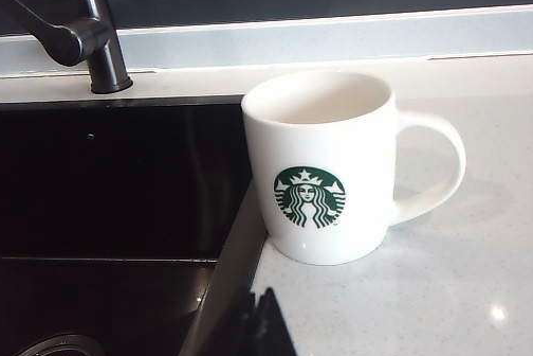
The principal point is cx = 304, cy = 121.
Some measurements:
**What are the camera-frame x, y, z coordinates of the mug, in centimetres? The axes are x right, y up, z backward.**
(0.9, -0.3, -22.9)

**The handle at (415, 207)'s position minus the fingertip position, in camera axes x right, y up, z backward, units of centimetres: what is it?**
(7.7, -1.6, -20.1)

